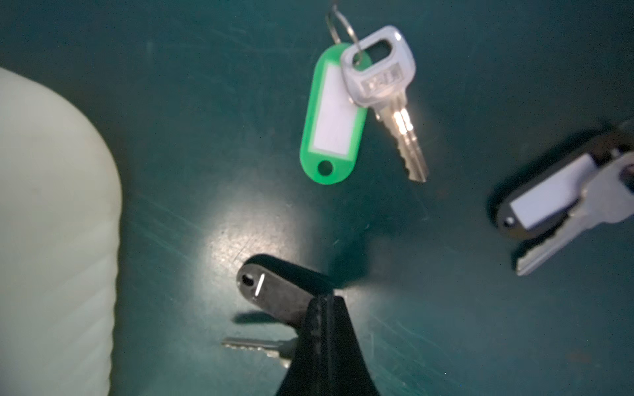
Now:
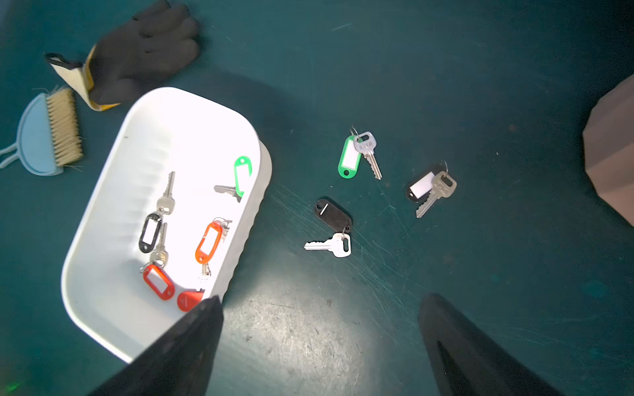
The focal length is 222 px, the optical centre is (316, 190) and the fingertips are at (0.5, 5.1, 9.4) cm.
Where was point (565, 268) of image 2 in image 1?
out of view
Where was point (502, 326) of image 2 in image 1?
out of view
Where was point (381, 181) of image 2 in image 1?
[425, 187]
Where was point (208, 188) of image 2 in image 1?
out of view
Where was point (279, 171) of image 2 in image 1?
[146, 174]
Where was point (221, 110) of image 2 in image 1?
out of view
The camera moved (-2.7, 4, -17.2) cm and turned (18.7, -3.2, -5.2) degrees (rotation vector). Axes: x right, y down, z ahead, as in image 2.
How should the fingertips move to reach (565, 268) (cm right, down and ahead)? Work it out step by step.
Same point in image 1: out of view, so can't triangulate
Depth by eye: about 21.6 cm
Right of the camera: about 24.3 cm
Down from the camera: about 7.2 cm
Offset = (right, down, depth) - fingertips = (24.3, 7.2, 21.6) - (0.5, 5.1, 9.4) = (23.8, 2.1, 12.2) cm
Between the fingers? no
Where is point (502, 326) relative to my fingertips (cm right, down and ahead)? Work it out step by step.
Same point in image 1: out of view, so can't triangulate
Depth by eye: about 22.0 cm
Right of the camera: about 18.5 cm
Down from the camera: about 12.7 cm
Offset = (right, down, depth) - fingertips = (18.5, 12.7, 22.0) - (0.5, 5.1, 9.4) = (18.0, 7.6, 12.6) cm
Between the fingers? no
